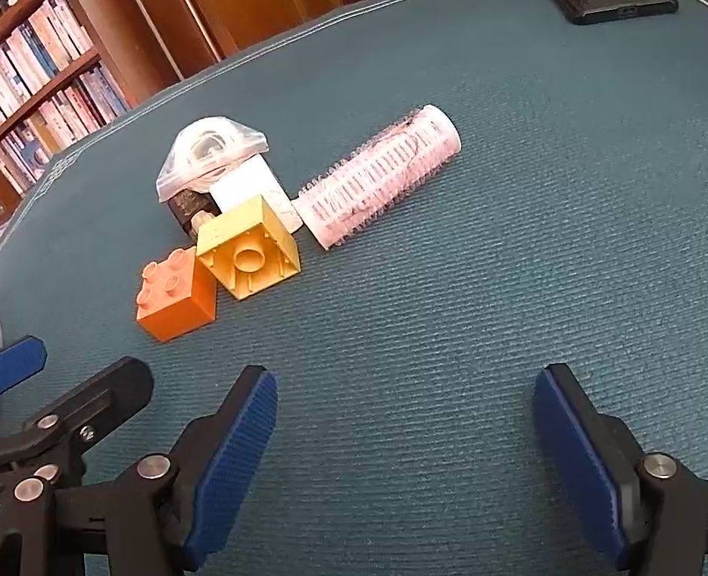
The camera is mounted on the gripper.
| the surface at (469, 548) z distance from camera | 4 inches. |
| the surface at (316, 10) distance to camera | 25 inches. |
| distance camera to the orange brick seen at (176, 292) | 7 inches. |
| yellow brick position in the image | (249, 248) |
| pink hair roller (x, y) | (376, 176) |
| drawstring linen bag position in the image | No drawstring linen bag visible. |
